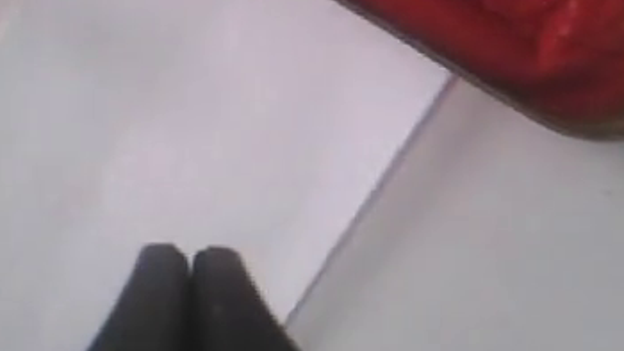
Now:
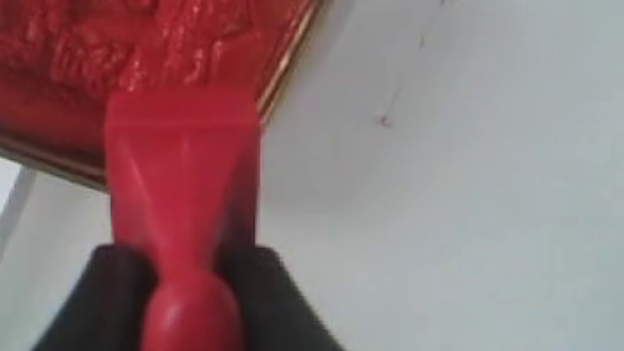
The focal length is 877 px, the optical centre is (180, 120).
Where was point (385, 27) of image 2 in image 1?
out of view
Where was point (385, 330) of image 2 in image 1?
out of view
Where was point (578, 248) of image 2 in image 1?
out of view
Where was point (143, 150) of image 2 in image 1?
moved
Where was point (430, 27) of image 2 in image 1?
out of view
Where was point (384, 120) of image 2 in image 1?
out of view
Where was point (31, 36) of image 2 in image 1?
out of view
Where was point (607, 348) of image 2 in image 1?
out of view
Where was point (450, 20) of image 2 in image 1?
out of view
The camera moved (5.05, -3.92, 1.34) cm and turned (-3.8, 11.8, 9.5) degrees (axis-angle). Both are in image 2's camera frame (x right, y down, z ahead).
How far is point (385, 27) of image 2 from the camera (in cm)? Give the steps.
Same point in image 1: out of view, so can't triangulate
Depth ≈ 21.3 cm
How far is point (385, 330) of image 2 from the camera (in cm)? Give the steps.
Same point in image 1: out of view, so can't triangulate
Depth ≈ 24.5 cm
